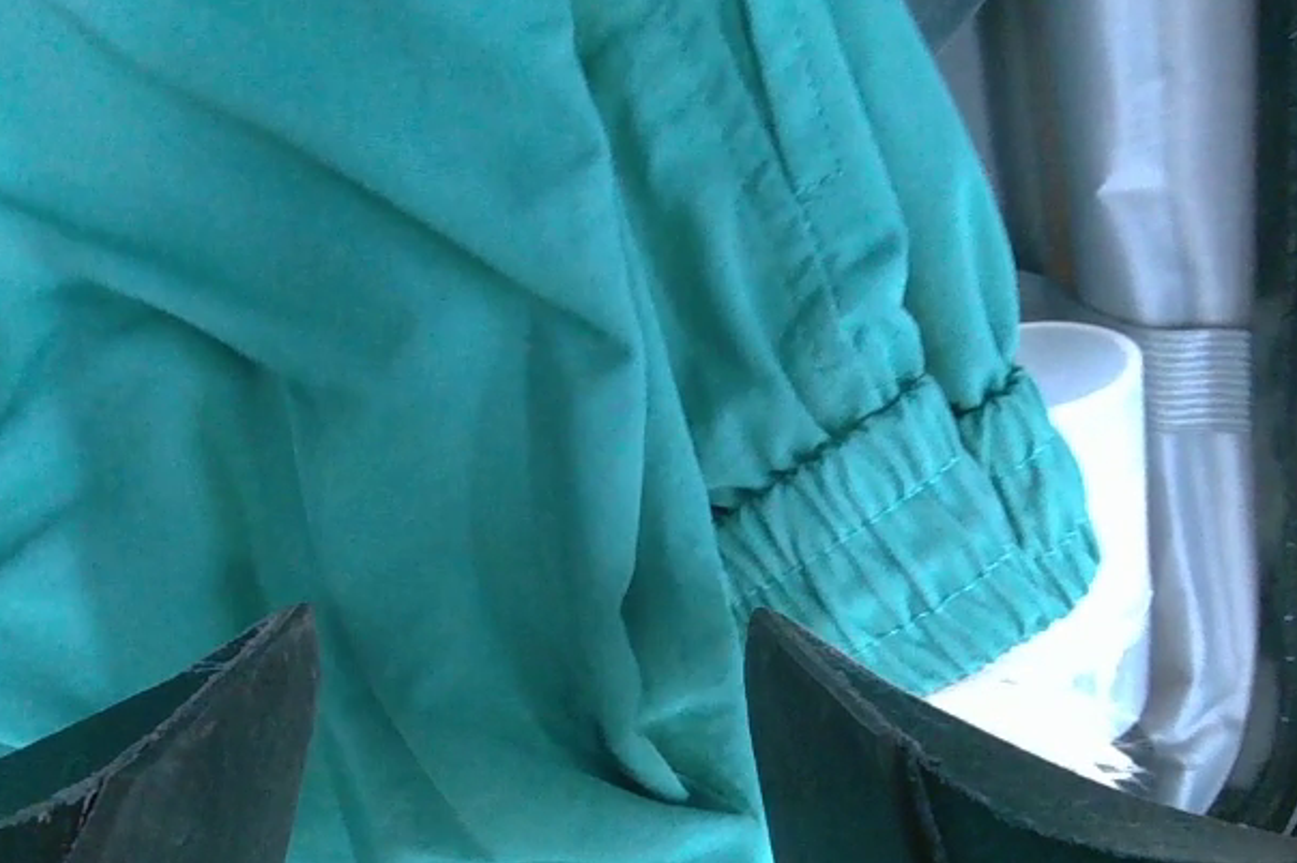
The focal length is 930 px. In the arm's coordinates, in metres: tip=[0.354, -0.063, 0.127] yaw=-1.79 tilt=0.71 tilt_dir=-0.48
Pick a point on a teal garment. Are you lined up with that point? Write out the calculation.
Teal garment: pixel (443, 310)
Spot straight below the gripper: (526, 614)
Error right in the picture ≈ -0.013 m
Error up in the picture ≈ 0.048 m
Picture right, in the arm's axes = (cos(yaw), sin(yaw)) = (cos(-1.79), sin(-1.79)) = (-0.217, -0.976)
Picture up, in the arm's axes = (-sin(yaw), cos(yaw)) = (0.976, -0.217)
Move = error right * picture right + error up * picture up = -0.013 * (-0.217, -0.976) + 0.048 * (0.976, -0.217) = (0.050, 0.002) m
New position = tip + move = (0.354, -0.063) + (0.050, 0.002) = (0.404, -0.061) m
Length of the move = sqrt(0.050^2 + 0.002^2) = 0.050 m
Lined up (within 0.02 m)? 0.050 >= 0.02, so no
